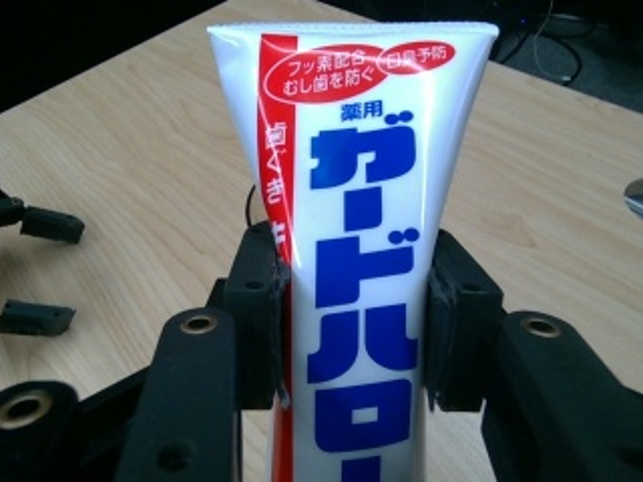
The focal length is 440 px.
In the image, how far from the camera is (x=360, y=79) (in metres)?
0.080

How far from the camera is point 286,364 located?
0.282 feet

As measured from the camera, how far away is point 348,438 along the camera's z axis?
8.7cm

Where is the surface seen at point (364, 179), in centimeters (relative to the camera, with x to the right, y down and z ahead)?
(0.8, -1.1, 8.2)

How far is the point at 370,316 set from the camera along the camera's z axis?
0.085 meters

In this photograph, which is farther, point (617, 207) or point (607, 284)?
point (617, 207)

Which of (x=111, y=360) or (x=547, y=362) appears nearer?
(x=547, y=362)

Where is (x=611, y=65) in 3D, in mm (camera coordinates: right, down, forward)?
(974, -591, 1485)

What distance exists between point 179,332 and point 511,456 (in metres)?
0.054

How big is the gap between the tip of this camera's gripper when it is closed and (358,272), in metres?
0.029

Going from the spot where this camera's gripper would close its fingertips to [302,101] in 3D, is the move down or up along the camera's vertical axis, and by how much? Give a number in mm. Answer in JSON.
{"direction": "up", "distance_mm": 32}

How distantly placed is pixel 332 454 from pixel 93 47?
0.692 meters

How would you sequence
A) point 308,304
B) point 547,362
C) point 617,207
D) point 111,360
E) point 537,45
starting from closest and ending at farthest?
point 547,362 < point 308,304 < point 111,360 < point 617,207 < point 537,45

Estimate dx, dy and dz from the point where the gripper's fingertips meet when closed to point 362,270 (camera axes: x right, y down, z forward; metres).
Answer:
(0.002, -0.001, -0.029)

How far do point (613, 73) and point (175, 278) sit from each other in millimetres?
1676

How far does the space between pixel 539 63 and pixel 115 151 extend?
157.3cm

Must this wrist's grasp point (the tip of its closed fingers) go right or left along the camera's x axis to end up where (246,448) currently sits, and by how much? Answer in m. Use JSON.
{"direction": "left", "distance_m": 0.045}

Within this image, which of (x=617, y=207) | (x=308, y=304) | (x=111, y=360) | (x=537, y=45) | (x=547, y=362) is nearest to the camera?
(x=547, y=362)

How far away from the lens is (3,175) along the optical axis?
1.302 ft

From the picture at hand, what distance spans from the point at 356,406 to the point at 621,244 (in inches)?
10.81

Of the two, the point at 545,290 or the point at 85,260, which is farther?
the point at 85,260

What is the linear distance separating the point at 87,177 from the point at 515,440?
0.406 meters

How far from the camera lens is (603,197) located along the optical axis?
31.1 cm

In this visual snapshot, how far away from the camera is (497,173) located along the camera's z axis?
0.335m

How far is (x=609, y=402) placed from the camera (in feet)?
0.184

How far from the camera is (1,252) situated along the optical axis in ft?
1.102

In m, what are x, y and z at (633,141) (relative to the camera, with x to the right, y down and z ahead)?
(0.241, -0.077, 0.342)
